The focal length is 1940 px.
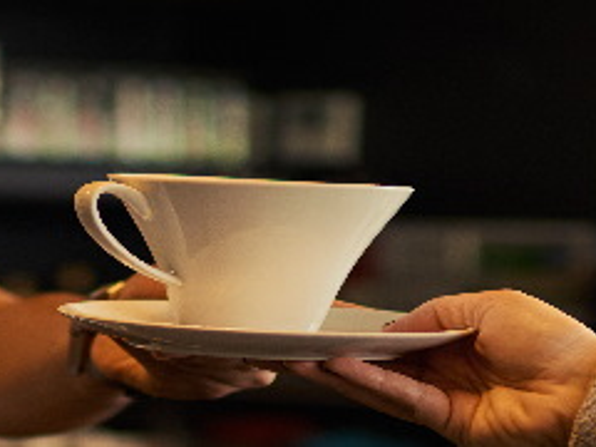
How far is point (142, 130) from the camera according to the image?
4.67 meters

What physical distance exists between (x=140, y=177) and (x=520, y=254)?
11.7ft

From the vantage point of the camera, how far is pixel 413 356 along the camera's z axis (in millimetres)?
1229

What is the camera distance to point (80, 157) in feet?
15.2

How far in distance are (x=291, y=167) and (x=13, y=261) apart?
799mm

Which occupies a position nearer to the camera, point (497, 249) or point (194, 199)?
point (194, 199)

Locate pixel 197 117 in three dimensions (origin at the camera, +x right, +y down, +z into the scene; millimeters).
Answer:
(-249, -261, 4778)

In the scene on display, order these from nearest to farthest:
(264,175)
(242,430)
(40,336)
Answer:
1. (40,336)
2. (242,430)
3. (264,175)

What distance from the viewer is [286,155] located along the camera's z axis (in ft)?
16.1

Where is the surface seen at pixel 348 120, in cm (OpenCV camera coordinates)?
(13, -26, 487)

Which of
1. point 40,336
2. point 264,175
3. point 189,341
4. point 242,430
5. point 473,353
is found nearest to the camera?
point 189,341

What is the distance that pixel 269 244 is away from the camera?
109 centimetres

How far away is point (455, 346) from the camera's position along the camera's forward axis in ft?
3.94

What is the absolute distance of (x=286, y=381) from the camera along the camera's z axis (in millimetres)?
3908

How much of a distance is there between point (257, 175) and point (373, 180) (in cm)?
30

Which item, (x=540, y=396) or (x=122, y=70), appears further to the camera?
(x=122, y=70)

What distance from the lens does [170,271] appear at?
115 centimetres

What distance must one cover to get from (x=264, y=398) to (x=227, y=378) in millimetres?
3028

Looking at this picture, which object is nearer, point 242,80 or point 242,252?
point 242,252

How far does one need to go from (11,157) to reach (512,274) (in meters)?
1.21

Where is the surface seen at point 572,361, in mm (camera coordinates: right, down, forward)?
(163, 82, 1153)

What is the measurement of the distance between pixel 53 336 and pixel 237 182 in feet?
1.35

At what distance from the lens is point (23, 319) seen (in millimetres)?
1469
